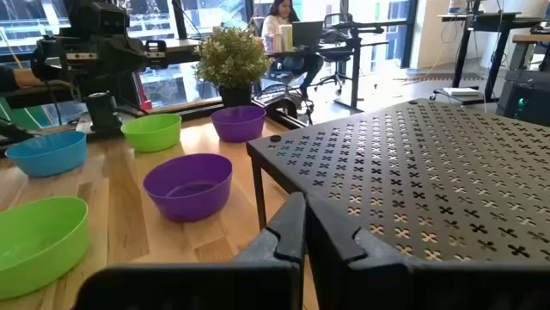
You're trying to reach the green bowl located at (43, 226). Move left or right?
left

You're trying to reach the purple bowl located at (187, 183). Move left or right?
left

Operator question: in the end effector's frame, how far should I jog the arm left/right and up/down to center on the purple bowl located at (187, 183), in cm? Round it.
15 to the left and 14 down

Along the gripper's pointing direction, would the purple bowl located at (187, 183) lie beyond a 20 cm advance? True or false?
true

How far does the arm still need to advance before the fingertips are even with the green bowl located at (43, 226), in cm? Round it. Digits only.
19

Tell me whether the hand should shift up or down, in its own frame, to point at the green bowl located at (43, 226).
down

